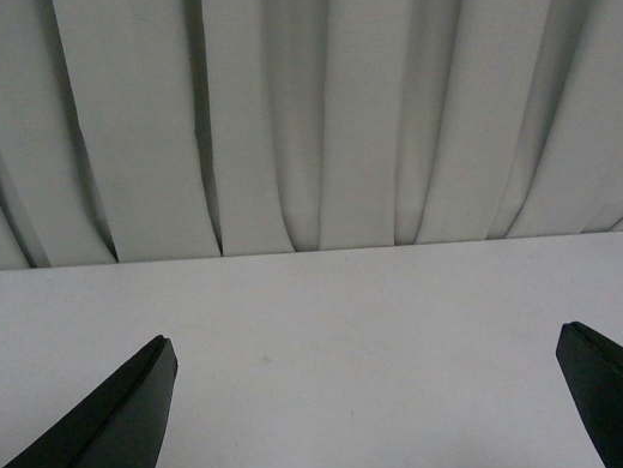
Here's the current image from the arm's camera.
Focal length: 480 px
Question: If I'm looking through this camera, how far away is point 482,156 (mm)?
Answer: I'd estimate 527 mm.

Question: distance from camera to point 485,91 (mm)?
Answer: Estimated at 475 mm.

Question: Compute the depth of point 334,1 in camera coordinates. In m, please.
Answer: Close to 0.417 m.

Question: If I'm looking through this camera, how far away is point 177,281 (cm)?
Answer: The camera is 56.0 cm from point 177,281.

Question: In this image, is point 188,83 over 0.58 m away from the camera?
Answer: no

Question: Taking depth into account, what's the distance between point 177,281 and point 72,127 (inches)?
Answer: They're about 7.9 in apart.

